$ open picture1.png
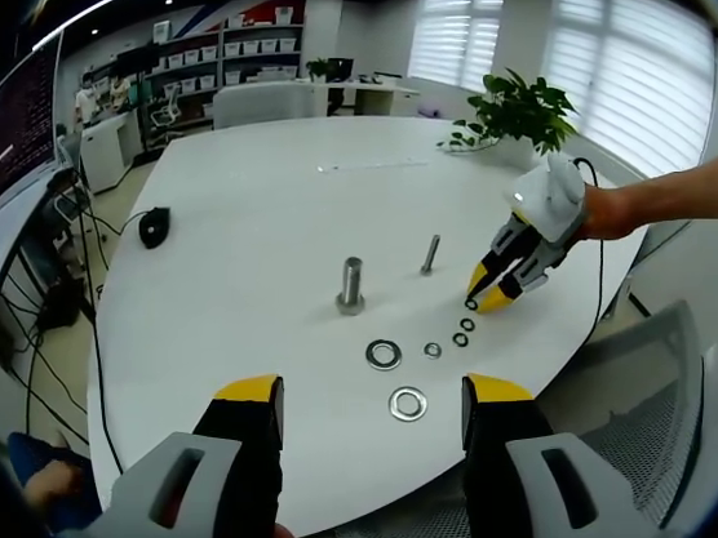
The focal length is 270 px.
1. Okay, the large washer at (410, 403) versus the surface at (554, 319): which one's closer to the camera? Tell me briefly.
The large washer at (410, 403), it seems.
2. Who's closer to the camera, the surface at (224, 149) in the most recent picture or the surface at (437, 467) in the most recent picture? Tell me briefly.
The surface at (437, 467) in the most recent picture is in front.
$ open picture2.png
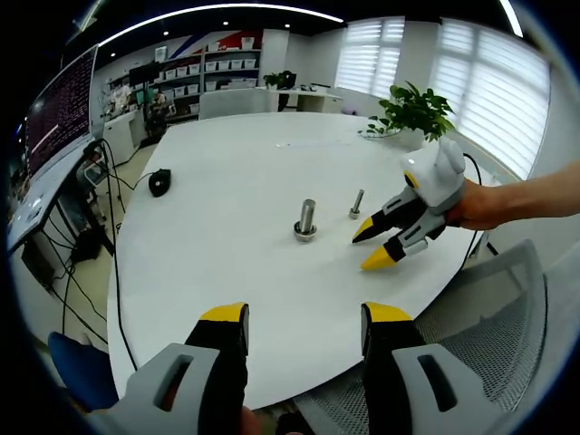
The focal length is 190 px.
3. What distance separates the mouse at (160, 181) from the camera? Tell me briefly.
The camera is 34.5 cm from the mouse at (160, 181).
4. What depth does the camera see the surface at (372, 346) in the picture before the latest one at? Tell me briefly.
Estimated at 27.8 cm.
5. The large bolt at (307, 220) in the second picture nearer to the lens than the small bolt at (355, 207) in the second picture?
yep
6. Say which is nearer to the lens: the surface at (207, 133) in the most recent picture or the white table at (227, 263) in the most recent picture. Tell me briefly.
The white table at (227, 263) in the most recent picture is in front.
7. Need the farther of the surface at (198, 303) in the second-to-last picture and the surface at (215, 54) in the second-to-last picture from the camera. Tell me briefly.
That would be the surface at (215, 54) in the second-to-last picture.
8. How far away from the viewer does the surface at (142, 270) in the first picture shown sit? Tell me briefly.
About 31.8 cm from the camera.
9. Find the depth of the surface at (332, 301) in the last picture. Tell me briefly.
The depth is 23.3 cm.
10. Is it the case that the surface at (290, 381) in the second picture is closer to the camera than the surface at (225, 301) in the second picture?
yep
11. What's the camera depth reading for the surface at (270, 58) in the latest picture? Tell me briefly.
That's 298.5 cm.
